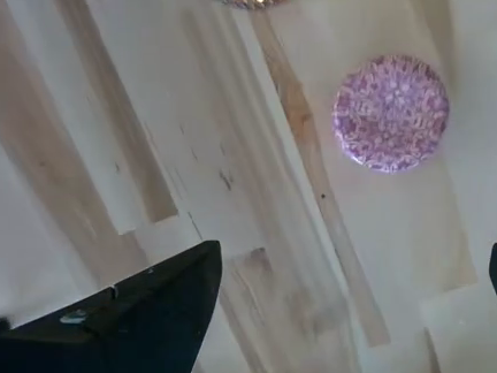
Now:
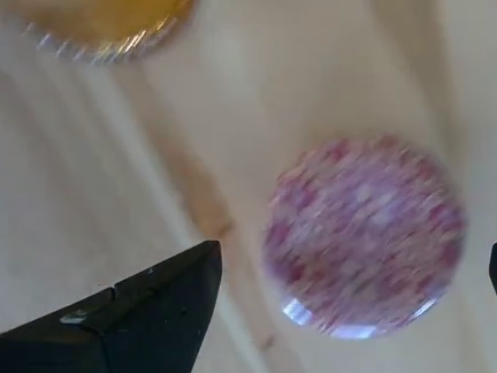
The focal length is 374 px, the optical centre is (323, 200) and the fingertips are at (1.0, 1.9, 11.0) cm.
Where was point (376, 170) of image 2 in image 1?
[400, 72]
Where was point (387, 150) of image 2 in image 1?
[406, 61]
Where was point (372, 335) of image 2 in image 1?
[390, 168]
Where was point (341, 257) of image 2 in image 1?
[377, 120]
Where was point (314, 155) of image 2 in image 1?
[365, 63]
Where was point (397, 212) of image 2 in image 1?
[410, 97]
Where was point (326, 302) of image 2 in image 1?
[365, 145]
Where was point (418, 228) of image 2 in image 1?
[421, 108]
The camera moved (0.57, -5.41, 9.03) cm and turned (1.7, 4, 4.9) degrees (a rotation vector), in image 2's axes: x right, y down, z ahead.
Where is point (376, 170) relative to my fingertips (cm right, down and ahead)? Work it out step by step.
Same point in image 1: (400, 72)
Lens distortion: small
With the camera's turn undone = (400, 72) rotated by (-1.7, -4, -4.9) degrees = (362, 81)
Disparity in y = 81 - 170 = -89 px
Pixels from centre = 81 - 200 = -119 px
Depth = (focal length * move down - pixels from centre * move ahead) / disparity = (374 * (-5.41) - (-119) * 9.03) / (-89) = (-2023.34 - (-1074.57)) / (-89) = -948.77 / (-89) = 10.7 cm
Right of the camera = (x - centre x) * depth / focal length = (376 - 323) * 10.7 / 374 = 1.5 cm
Down from the camera = (y - centre y) * depth / focal length = (170 - 200) * 10.7 / 374 = -0.9 cm
Offset = (right, down, depth) - fingertips = (1.5, -0.9, 10.7) - (1.0, 1.9, 11.0) = (0.5, -2.8, -0.3) cm
If I closed now, would that point be between the fingertips? no
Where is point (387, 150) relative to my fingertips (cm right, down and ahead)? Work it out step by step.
Same point in image 1: (406, 61)
Lens distortion: small
With the camera's turn undone = (406, 61) rotated by (-1.7, -4, -4.9) degrees = (367, 70)
Disparity in y = 70 - 150 = -80 px
Pixels from centre = 70 - 200 = -130 px
Depth = (focal length * move down - pixels from centre * move ahead) / disparity = (374 * (-5.41) - (-130) * 9.03) / (-80) = (-2023.34 - (-1173.9)) / (-80) = -849.44 / (-80) = 10.6 cm
Right of the camera = (x - centre x) * depth / focal length = (387 - 323) * 10.6 / 374 = 1.8 cm
Down from the camera = (y - centre y) * depth / focal length = (150 - 200) * 10.6 / 374 = -1.4 cm
Offset = (right, down, depth) - fingertips = (1.8, -1.4, 10.6) - (1.0, 1.9, 11.0) = (0.8, -3.3, -0.4) cm
If I closed now, would that point be between the fingertips? no
